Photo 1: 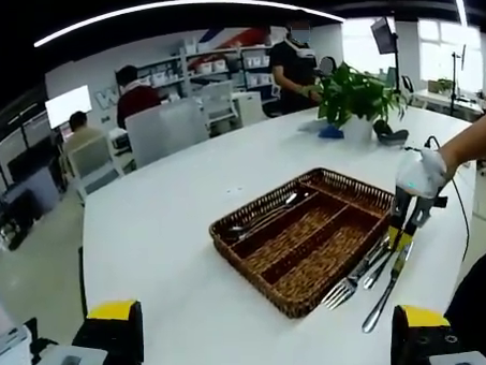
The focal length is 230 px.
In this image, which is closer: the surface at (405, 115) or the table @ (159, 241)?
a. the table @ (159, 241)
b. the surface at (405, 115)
a
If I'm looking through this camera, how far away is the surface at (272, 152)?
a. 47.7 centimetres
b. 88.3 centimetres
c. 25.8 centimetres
b
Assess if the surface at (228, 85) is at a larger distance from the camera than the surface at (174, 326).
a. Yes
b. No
a
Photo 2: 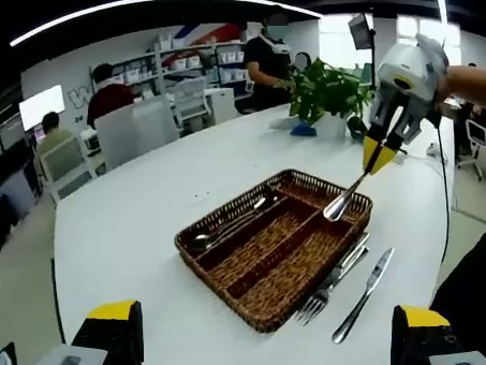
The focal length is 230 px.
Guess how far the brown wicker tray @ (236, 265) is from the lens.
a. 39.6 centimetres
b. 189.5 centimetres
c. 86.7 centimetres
a
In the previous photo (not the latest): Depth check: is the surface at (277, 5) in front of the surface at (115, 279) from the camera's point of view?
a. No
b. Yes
a
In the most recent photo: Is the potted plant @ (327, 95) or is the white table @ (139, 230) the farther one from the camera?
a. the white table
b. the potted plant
b
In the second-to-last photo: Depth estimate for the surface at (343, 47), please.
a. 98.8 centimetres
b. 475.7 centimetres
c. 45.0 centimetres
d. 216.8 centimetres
b
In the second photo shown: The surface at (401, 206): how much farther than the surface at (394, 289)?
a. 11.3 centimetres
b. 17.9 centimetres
b
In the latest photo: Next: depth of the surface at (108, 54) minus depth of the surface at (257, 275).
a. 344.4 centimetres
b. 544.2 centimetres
a
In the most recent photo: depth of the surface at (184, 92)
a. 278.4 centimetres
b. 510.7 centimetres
a
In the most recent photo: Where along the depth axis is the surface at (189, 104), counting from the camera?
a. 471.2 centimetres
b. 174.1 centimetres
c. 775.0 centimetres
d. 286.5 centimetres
d
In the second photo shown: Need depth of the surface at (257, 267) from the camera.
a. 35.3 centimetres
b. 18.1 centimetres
a
